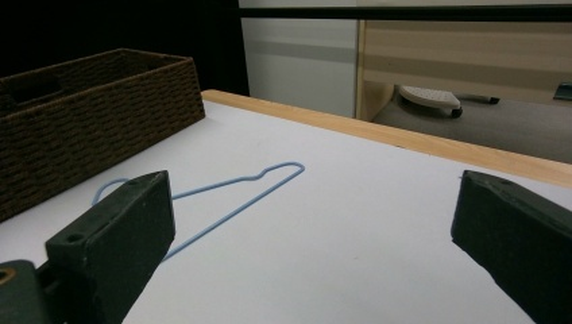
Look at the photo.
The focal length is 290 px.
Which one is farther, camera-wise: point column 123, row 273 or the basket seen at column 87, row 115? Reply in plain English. The more distant is the basket seen at column 87, row 115.
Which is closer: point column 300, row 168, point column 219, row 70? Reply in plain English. The nearer one is point column 300, row 168.
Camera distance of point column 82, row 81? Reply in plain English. Roughly 0.63 m from the viewpoint.
